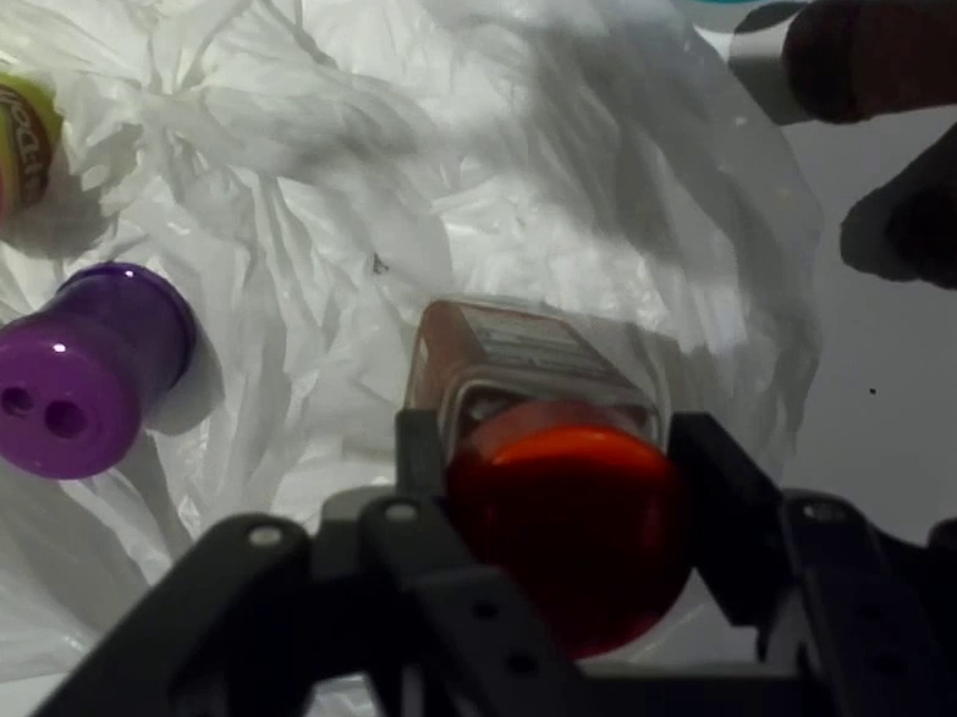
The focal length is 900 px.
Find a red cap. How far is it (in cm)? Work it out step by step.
Position in the image: (567, 496)
Edges: (488, 420), (669, 608)
Apparent span = sqrt((669 - 488)**2 + (608 - 420)**2) = 261 px
Real span ~ 4.3 cm
Depth = focal length * real span / apparent span = 900 * 4.3 / 261 = 14.8 cm
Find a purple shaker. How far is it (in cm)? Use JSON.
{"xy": [78, 368], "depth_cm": 22.3}
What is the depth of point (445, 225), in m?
0.25
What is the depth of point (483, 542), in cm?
14.4
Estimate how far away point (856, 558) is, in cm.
11.3
